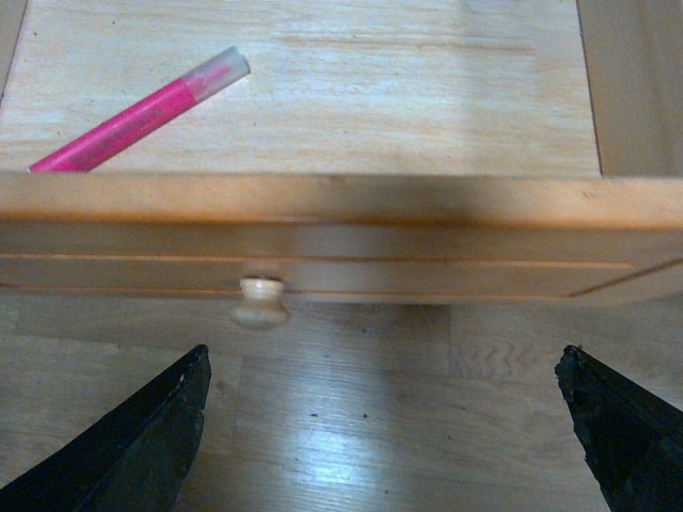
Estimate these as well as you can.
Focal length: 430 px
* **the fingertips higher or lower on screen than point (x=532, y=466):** higher
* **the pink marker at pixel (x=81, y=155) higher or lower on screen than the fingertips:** higher
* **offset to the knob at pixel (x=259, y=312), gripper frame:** left by 4.1 cm, then down by 3.2 cm, then forward by 6.0 cm
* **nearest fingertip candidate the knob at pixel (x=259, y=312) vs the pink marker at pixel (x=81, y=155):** knob
